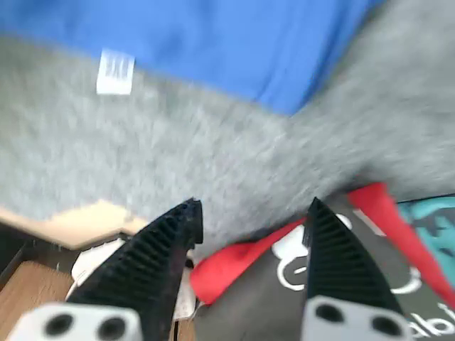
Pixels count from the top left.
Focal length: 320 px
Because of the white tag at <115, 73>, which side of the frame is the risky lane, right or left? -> Left.
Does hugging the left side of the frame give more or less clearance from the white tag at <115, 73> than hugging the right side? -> Less.
